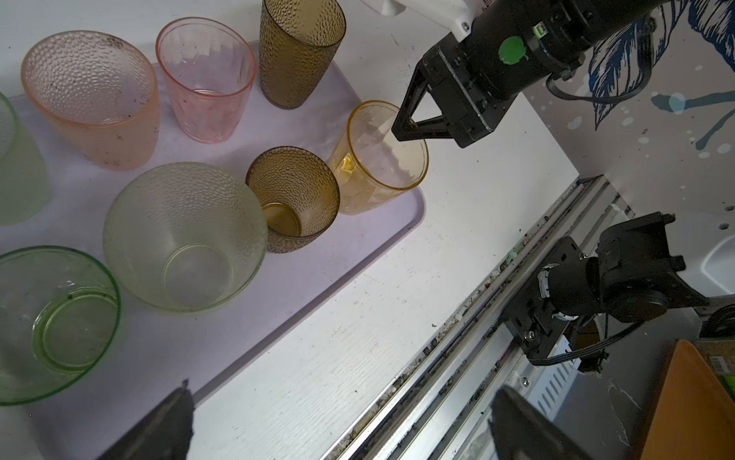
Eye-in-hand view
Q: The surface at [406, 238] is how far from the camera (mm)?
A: 368 millimeters
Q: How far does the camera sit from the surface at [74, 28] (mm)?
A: 268 millimeters
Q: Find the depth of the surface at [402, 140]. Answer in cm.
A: 30.3 centimeters
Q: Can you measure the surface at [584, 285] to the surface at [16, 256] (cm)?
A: 50.0 centimeters
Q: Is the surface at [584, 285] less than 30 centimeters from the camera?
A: no
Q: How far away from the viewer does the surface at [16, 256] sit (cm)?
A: 14.7 centimeters
